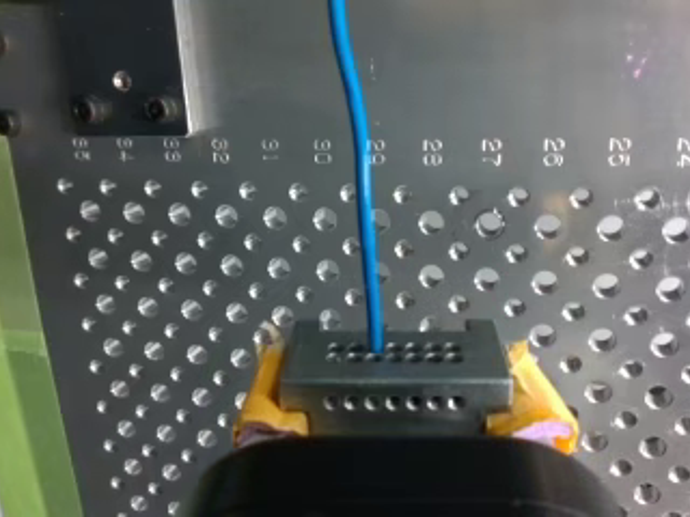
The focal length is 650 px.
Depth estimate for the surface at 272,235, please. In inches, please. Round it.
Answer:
I'd estimate 10 in.
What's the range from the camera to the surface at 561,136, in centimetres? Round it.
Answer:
About 21 cm.
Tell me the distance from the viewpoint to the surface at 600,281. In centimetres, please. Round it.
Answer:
About 22 cm.
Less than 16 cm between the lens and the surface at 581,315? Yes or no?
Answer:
No.
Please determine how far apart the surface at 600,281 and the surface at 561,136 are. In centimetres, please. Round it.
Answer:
Just about 5 cm.
